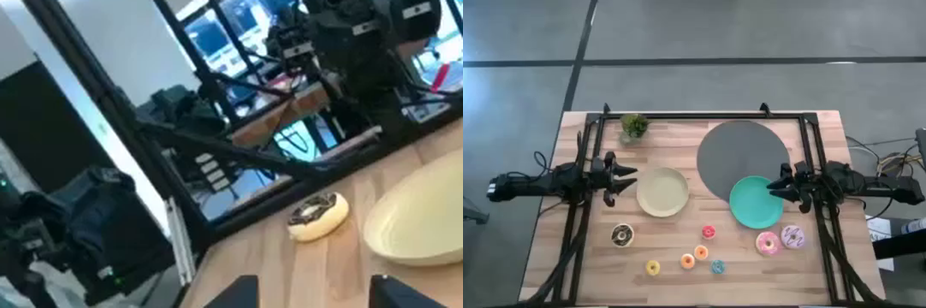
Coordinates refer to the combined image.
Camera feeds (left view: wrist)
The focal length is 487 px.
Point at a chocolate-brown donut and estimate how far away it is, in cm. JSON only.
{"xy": [319, 217], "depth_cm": 60.5}
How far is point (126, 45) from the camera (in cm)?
247.4
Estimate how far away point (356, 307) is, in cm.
43.3
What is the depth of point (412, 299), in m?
0.093
